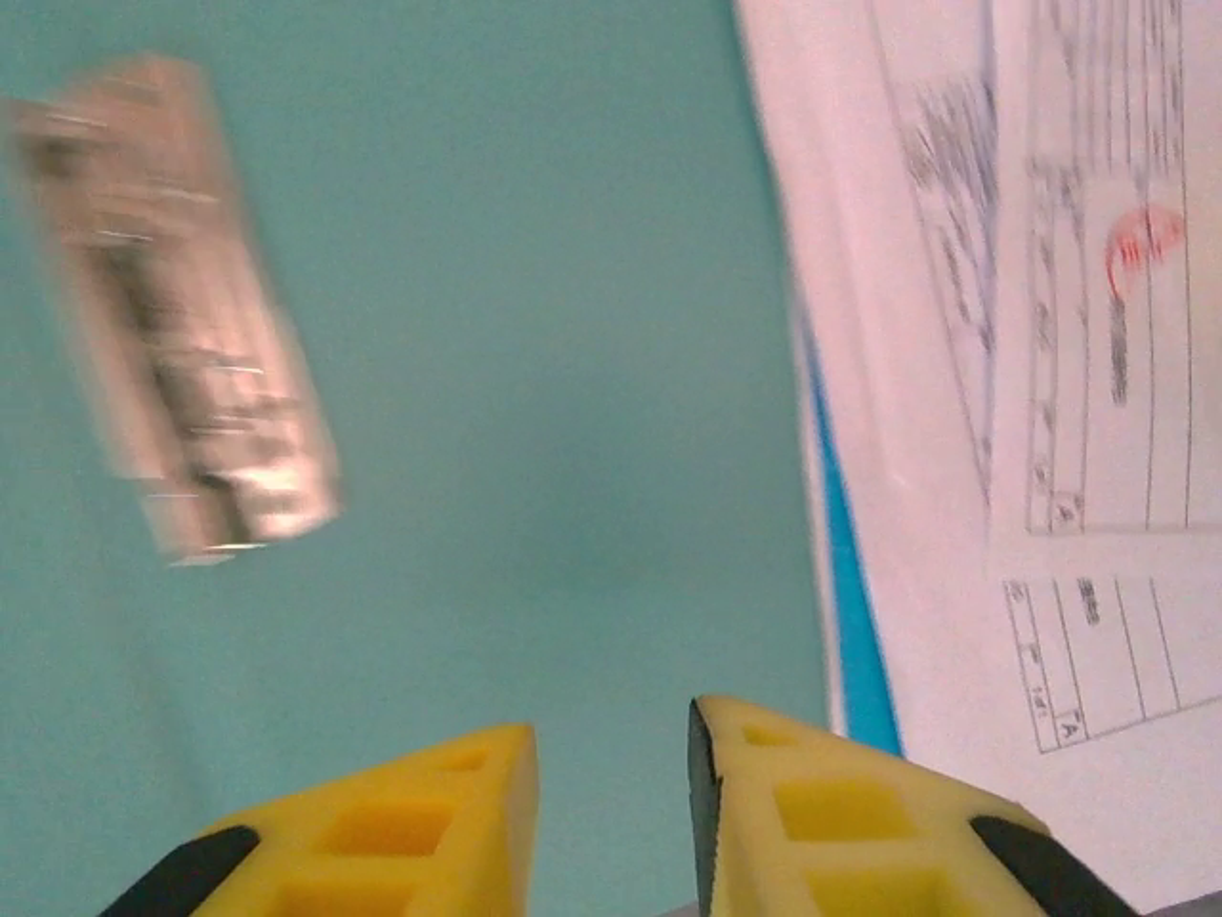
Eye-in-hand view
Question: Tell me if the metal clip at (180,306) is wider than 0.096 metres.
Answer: no

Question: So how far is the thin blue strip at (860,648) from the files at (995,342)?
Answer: About 7.2 centimetres.

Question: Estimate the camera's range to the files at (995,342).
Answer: Estimated at 16.0 centimetres.

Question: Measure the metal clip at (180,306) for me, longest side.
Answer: I'd guess 10.1 centimetres.

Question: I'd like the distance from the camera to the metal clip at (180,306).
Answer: Estimated at 15.2 centimetres.

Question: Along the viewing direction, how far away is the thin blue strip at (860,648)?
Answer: It's 16.0 centimetres away.

